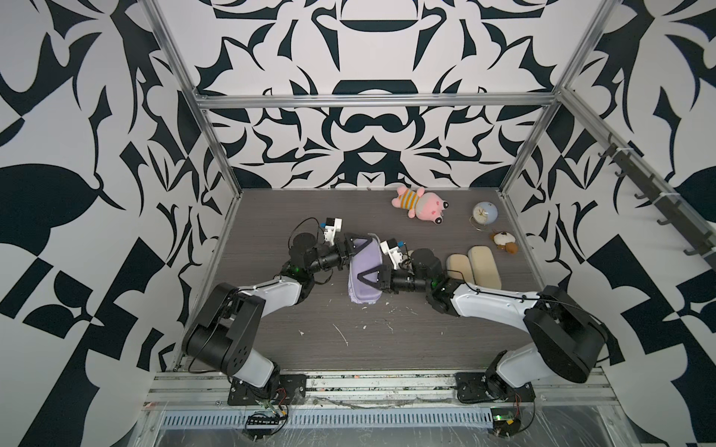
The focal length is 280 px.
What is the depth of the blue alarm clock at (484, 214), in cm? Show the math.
Actual size ≈ 10.9 cm
Edge pixels: (473, 225), (494, 204)
Apparent size = √((494 - 473)² + (225 - 204)²) = 30 px
Distance = focal length × actual size / apparent size = 280 × 10.9 / 30 = 101.7 cm
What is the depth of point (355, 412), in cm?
72.4
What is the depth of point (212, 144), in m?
1.06
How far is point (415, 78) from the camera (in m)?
0.91
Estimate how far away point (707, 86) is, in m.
0.55
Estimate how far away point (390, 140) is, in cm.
109.2
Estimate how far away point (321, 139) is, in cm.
108.1
